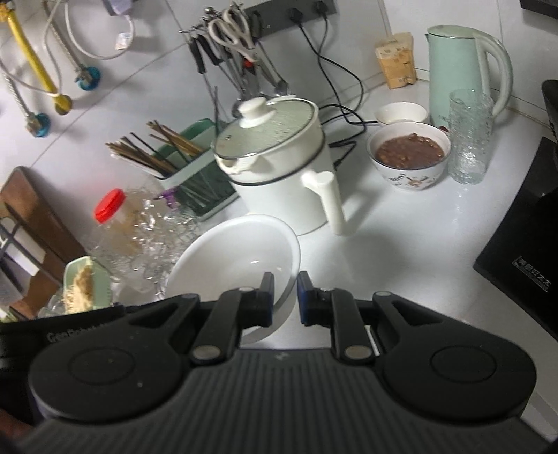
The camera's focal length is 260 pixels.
The distance separating the point at (250, 132) and the small empty bowl at (401, 112) is roughly 37.3 cm.
Of the small empty bowl at (401, 112) and the green kettle at (460, 69), the camera is farther from the small empty bowl.
Out of the point at (503, 223) and the point at (175, 121), closest to the camera is the point at (503, 223).
The camera is separated from the point at (313, 153) by 35.8 cm.
The 3D distance between the green kettle at (460, 69) and the point at (105, 268) comes to 78.1 cm.
Looking through the camera, the point at (90, 239) is about 53.7 cm away.
The vector from the point at (175, 121) to the point at (90, 239) has a length of 38.2 cm.
